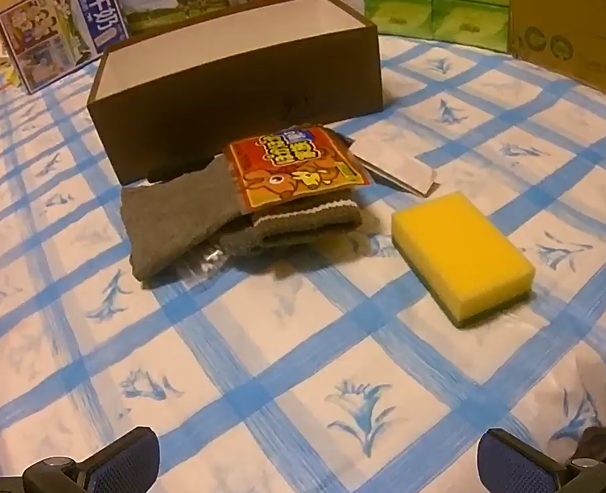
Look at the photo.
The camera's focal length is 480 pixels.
<question>How far is it from the red-orange packet located at <294, 169> over to the grey striped knit glove located at <313, 228>?
1) 0.063 meters 2) 0.111 meters 3) 0.036 meters 4) 0.195 meters</question>
<answer>1) 0.063 meters</answer>
<question>Depth order question: does pixel <301, 316> come after the open dark brown box located at <241, 89> going away from the camera?
1) Yes 2) No</question>
<answer>2) No</answer>
<question>Report the point-to-point distance between pixel <380, 457> and the yellow sponge located at <462, 254>.
1) 0.043 meters 2) 0.084 meters 3) 0.022 meters 4) 0.163 meters</question>
<answer>4) 0.163 meters</answer>
<question>The folded grey cloth located at <168, 228> to the open dark brown box located at <241, 89>, how far?
1) 0.200 meters 2) 0.286 meters</question>
<answer>1) 0.200 meters</answer>
<question>Tell me the distance from the viewpoint to the grey striped knit glove located at <313, 228>.
1) 0.751 meters 2) 0.399 meters</question>
<answer>2) 0.399 meters</answer>
